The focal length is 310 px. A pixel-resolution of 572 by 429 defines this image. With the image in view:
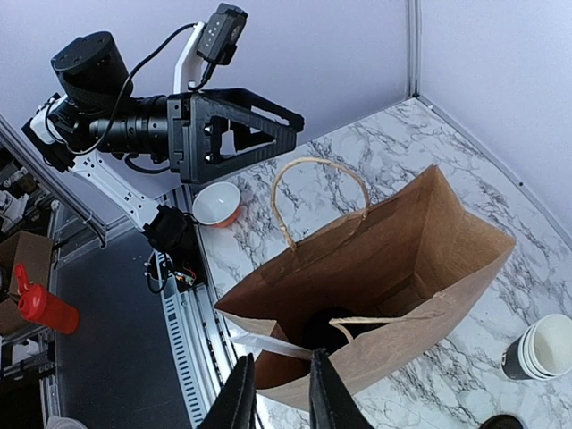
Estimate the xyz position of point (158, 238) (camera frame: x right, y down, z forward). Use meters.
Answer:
(-0.229, 0.050, 0.558)

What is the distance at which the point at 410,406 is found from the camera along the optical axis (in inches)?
15.56

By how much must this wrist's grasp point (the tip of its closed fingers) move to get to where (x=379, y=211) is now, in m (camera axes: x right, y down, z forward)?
(0.093, -0.052, 0.186)

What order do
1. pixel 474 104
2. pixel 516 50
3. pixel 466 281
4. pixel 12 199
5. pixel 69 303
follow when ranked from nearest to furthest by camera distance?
pixel 466 281
pixel 516 50
pixel 474 104
pixel 69 303
pixel 12 199

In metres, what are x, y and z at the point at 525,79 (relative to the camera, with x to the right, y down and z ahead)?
(0.503, -0.268, 0.445)

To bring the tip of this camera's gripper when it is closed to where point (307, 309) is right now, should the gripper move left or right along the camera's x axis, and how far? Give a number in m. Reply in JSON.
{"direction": "right", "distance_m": 0.034}

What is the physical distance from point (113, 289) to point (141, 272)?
9.2 centimetres

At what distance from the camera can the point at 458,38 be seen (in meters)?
0.57

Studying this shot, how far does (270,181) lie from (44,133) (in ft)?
1.69

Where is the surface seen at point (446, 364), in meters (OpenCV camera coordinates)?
(0.279, 0.253, 0.418)

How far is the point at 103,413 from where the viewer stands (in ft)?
1.61

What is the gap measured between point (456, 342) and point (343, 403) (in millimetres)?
500

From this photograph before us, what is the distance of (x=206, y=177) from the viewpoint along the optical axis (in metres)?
0.22

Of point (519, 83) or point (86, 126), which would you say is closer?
point (86, 126)

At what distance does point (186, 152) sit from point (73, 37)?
0.51m

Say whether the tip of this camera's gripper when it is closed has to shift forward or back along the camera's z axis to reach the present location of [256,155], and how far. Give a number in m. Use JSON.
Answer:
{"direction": "forward", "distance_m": 0.128}

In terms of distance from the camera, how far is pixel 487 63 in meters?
0.53

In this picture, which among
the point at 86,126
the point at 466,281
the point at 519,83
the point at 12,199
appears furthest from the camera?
the point at 12,199

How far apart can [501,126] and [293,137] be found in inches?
25.41

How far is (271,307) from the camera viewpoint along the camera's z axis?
30.4 centimetres

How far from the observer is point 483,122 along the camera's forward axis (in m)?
0.63

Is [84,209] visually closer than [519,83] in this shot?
No

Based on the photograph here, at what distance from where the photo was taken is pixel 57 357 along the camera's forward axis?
594 millimetres

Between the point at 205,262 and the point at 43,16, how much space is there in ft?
2.06

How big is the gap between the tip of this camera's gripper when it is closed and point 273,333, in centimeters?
14.6

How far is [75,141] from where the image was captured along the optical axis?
27.7 centimetres
